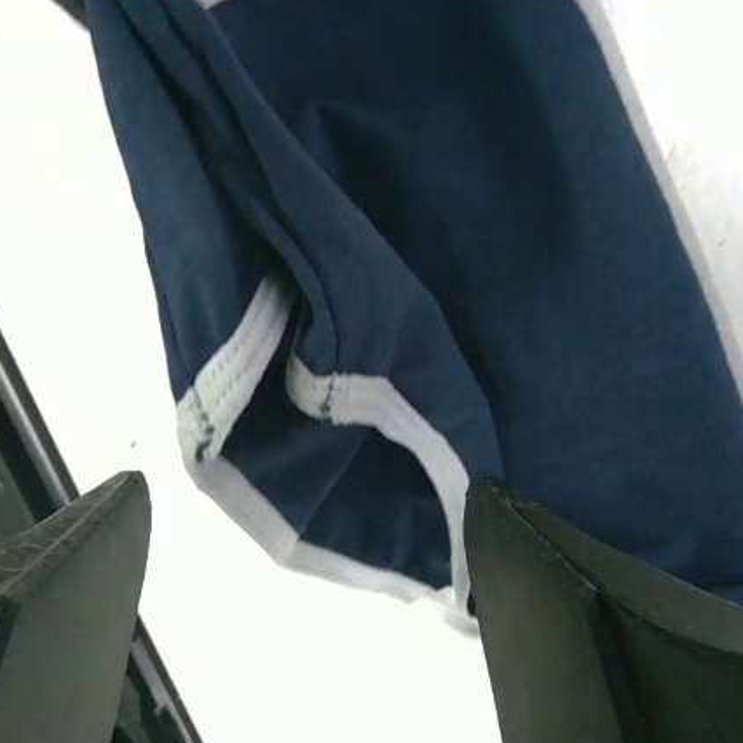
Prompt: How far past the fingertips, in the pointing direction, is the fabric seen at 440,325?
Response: 3.9 centimeters

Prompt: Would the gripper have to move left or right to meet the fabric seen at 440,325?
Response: right

